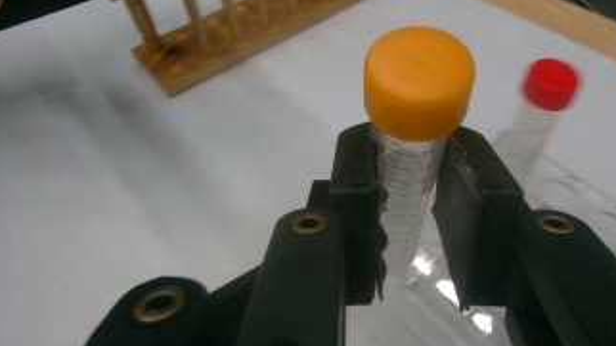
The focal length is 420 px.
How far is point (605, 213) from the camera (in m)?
0.186
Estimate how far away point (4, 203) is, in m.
0.273
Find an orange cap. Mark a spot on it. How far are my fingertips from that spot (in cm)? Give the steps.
Where the fingertips would meet: at (399, 161), depth ~ 11.2 cm
Orange cap: at (419, 64), depth ~ 6.4 cm
Ahead = object depth - fingertip depth = 6.4 - 11.2 = -4.8 cm
Right of the fingertips ~ -0.1 cm
Down from the fingertips ~ -1.8 cm
Straight-line distance = sqrt(ahead**2 + right**2 + down**2) = sqrt((-4.8)**2 + (-0.1)**2 + (-1.8)**2) = 5.1 cm
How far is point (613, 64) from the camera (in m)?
0.362
